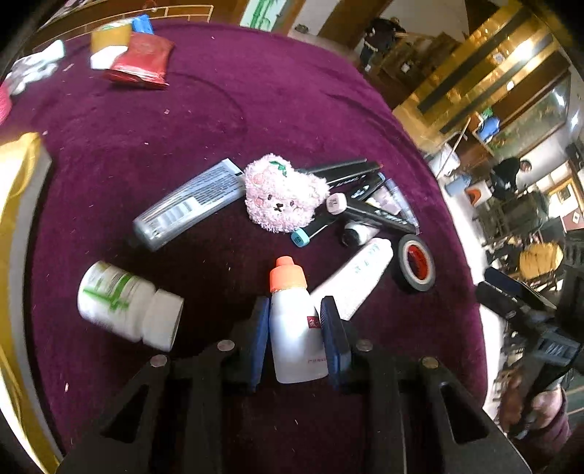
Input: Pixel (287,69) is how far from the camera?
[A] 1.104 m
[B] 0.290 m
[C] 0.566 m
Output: B
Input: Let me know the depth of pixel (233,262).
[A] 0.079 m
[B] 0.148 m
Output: B
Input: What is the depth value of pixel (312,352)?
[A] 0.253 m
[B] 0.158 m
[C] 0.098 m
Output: C
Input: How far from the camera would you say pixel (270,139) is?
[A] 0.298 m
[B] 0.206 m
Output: B
